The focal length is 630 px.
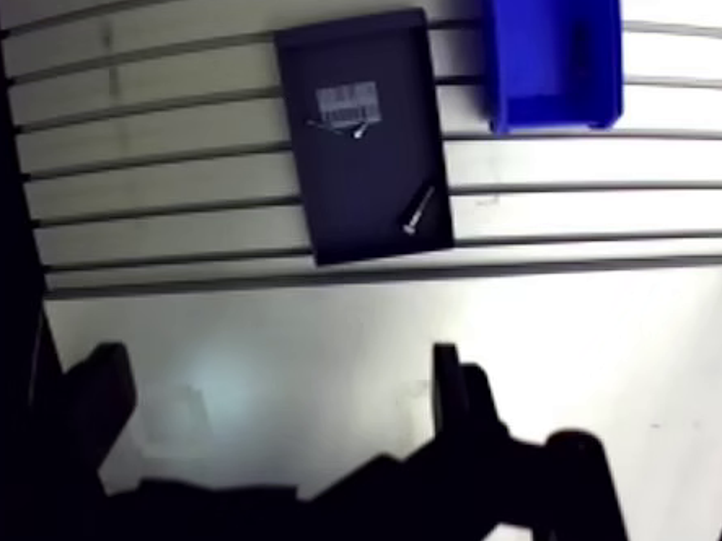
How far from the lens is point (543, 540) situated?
0.375 ft

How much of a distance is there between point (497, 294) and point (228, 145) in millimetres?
286

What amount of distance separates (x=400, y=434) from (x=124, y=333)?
306 mm

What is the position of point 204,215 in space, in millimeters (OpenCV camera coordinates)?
(-148, -52, 577)

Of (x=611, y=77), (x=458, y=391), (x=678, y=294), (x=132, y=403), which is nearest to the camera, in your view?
(x=458, y=391)

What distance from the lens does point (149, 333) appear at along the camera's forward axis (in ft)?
1.998

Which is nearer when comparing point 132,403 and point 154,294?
point 132,403

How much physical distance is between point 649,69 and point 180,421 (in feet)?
1.951

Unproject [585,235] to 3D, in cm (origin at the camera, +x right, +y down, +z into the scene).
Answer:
(21.4, -3.4, 56.9)

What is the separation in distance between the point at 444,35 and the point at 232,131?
20.6 cm

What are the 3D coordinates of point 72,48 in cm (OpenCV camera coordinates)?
(-27.5, -21.2, 52.2)

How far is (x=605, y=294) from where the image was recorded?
1.884 ft

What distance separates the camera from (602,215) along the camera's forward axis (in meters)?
0.557

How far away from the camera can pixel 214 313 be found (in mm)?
601

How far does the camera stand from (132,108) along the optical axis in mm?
549

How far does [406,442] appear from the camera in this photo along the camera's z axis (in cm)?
64.4

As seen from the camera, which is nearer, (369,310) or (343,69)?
(343,69)

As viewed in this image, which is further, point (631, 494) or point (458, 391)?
point (631, 494)

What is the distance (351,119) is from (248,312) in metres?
0.209

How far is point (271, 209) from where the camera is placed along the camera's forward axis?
0.571 metres

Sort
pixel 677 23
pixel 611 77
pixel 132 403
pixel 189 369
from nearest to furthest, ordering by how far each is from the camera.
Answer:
1. pixel 132 403
2. pixel 611 77
3. pixel 677 23
4. pixel 189 369

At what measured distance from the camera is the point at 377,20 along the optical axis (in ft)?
1.572

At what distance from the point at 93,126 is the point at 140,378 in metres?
0.268
